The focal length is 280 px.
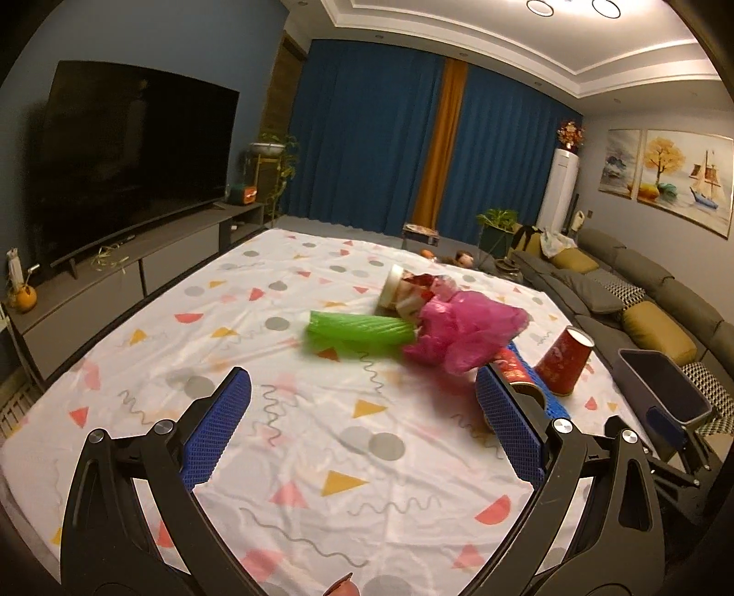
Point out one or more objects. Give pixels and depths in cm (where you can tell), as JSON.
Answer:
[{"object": "green foam sleeve", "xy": [358, 333], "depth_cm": 31.6}, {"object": "television", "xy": [128, 155]}, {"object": "crumpled pink bag", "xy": [464, 333], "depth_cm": 27.1}]

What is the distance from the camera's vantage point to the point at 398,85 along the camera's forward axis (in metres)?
2.594

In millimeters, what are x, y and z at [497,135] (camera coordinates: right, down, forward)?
(1601, -1890, 2693)

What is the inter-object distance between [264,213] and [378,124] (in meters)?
1.726

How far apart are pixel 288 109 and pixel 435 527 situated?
3.592m

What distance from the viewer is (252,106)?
1.935 meters

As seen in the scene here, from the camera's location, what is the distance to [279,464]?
0.584 feet

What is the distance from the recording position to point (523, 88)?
235.1 centimetres

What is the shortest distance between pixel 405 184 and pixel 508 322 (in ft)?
10.318

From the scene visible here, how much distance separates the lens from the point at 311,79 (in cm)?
262.5

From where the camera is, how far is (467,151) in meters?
2.840

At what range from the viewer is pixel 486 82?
7.932 feet

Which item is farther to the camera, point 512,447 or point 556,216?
point 556,216

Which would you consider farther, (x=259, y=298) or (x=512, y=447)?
(x=259, y=298)

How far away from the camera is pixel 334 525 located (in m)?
0.141

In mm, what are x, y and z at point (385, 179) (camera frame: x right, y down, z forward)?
(246, -1328, 3087)

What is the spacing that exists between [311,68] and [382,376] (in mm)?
3679

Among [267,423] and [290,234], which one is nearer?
[267,423]
